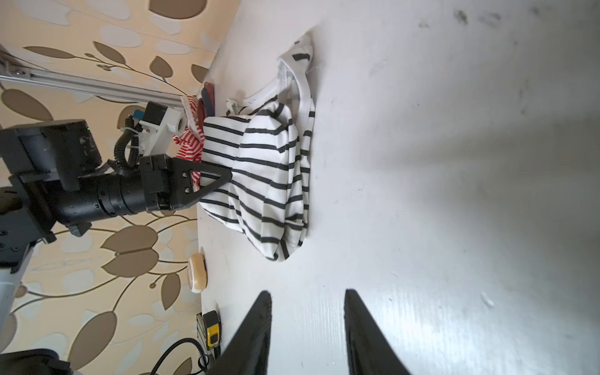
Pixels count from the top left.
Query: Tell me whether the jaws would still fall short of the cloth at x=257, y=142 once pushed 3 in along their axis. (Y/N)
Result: Y.
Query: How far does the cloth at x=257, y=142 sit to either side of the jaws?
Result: I need to move sideways to line up with the cloth at x=257, y=142, and the move is 2.3 in left.
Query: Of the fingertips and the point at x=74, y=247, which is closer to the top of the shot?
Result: The point at x=74, y=247 is nearer the top of the shot than the fingertips.
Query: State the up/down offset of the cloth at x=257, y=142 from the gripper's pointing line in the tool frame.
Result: To line the gripper up with the cloth at x=257, y=142 in its own frame, it must move 0.6 in up.
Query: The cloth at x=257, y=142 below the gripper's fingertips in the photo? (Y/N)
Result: N.
